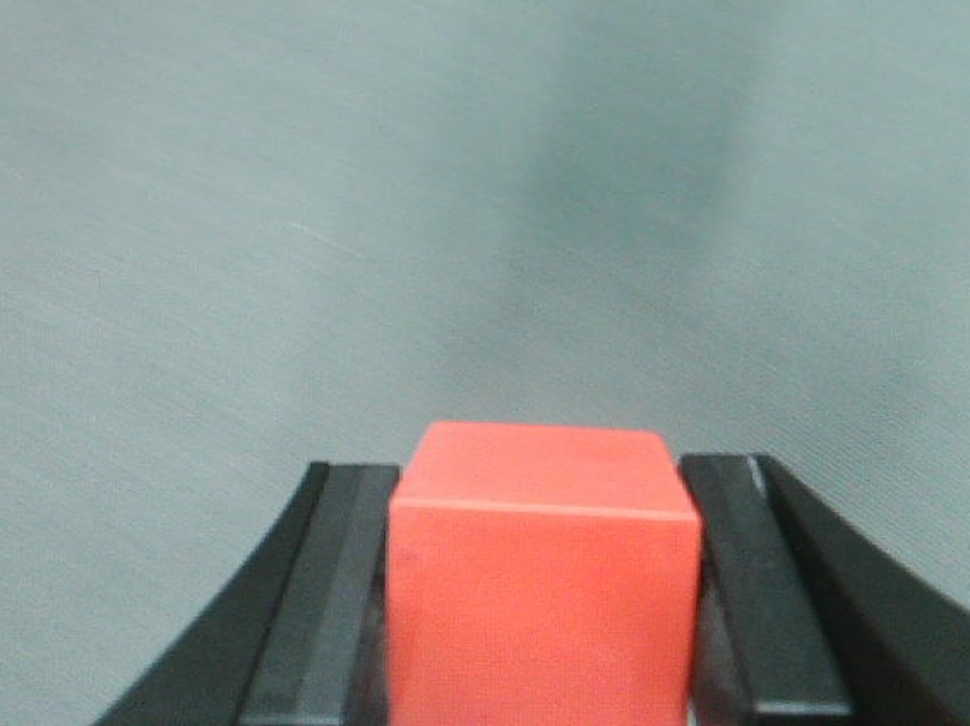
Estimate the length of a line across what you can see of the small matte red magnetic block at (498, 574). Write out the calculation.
True size ≈ 3.5 cm
Endpoints: (388, 574), (698, 574)
Apparent size = 698 - 388 = 310 px
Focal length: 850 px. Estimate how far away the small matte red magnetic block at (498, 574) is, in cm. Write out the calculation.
Depth = focal length × true size / apparent size = 850 × 3.5 / 310 = 9.6 cm
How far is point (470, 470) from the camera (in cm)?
10.3
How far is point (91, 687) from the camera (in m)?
0.229
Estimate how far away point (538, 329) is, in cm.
24.5
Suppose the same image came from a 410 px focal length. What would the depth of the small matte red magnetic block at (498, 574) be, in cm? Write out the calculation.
Depth = focal length × true size / apparent size = 410 × 3.5 / 310 = 4.6 cm
